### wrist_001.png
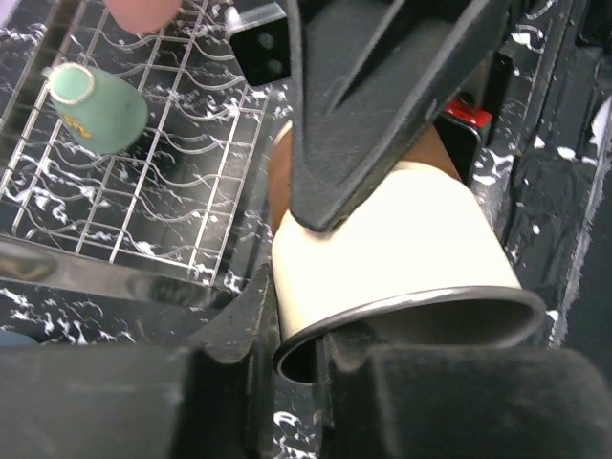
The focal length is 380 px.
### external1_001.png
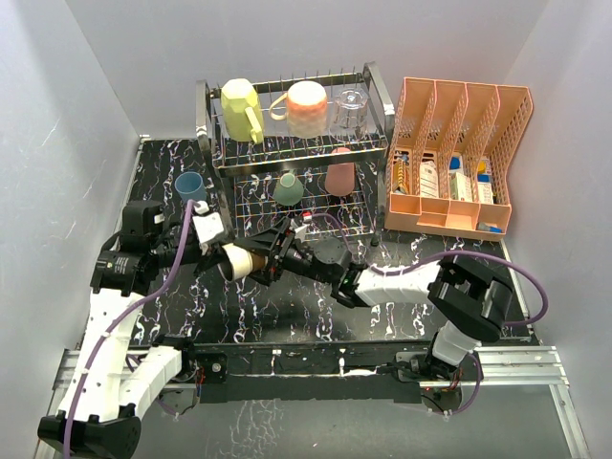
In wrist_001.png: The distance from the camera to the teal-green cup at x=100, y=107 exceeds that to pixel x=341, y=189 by 263mm.
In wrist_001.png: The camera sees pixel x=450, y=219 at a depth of 100mm.
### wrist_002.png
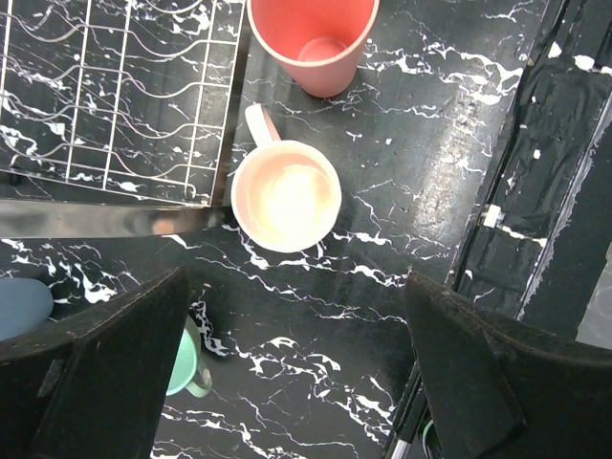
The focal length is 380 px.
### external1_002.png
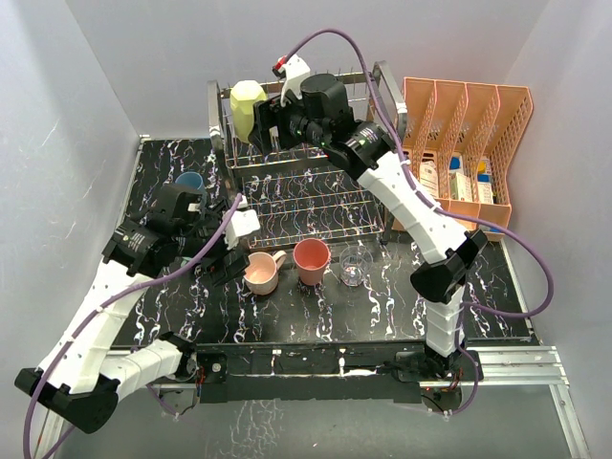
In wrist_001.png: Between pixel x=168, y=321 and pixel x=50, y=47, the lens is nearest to pixel x=168, y=321.
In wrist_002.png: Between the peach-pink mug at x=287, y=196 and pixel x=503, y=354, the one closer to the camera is pixel x=503, y=354.
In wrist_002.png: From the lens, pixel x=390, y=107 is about 364mm away.
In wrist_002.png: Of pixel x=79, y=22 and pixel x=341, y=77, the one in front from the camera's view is pixel x=341, y=77.
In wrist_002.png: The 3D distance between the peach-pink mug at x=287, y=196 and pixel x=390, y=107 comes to 133mm.
